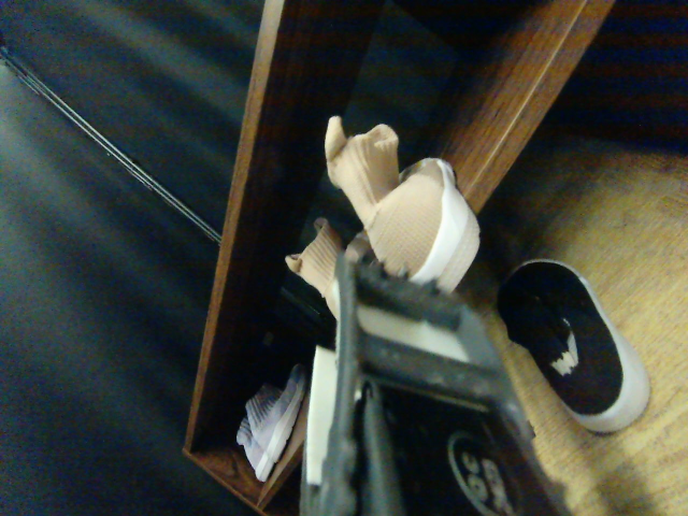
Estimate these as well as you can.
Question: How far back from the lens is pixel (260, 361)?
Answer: 37.1 centimetres

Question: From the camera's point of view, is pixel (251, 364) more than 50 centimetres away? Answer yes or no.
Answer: no

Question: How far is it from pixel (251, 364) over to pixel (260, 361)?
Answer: 1.2 centimetres

